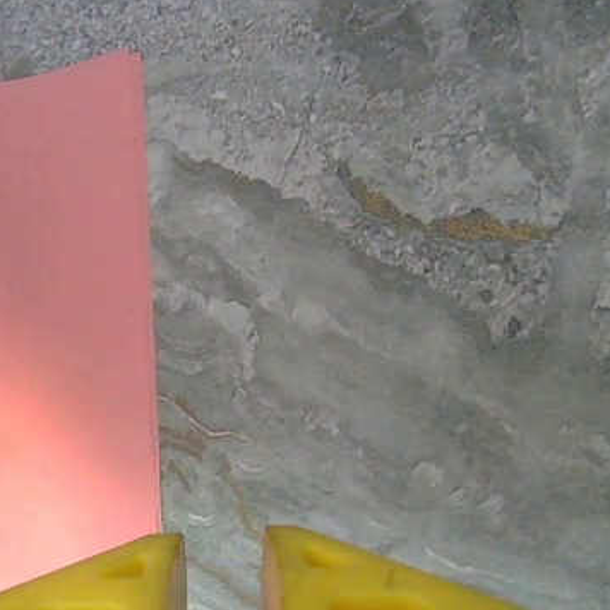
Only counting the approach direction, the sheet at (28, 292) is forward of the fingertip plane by 10 cm.
